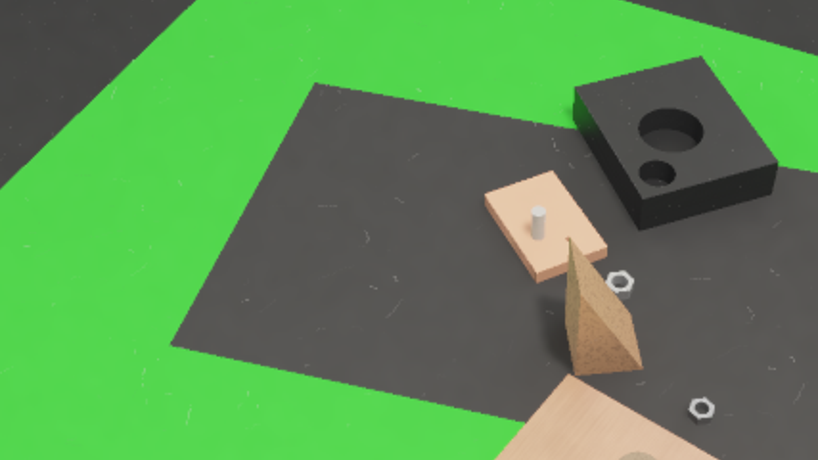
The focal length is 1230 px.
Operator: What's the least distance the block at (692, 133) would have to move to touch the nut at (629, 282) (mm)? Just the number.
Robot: 52
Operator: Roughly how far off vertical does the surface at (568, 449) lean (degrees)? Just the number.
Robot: 90
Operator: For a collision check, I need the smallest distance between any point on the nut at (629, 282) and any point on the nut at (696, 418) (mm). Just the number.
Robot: 104
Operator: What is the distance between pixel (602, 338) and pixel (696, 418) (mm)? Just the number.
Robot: 85
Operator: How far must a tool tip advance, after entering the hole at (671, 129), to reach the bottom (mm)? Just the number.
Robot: 23
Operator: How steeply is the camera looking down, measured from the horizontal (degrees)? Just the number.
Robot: 47
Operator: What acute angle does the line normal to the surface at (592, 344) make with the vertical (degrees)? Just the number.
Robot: 90
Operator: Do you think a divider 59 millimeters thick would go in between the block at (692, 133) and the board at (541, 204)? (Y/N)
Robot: N
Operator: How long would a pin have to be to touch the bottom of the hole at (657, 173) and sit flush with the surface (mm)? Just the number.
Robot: 20
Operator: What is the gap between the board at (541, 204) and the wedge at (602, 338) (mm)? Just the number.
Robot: 41
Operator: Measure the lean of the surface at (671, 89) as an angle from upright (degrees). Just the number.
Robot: 90
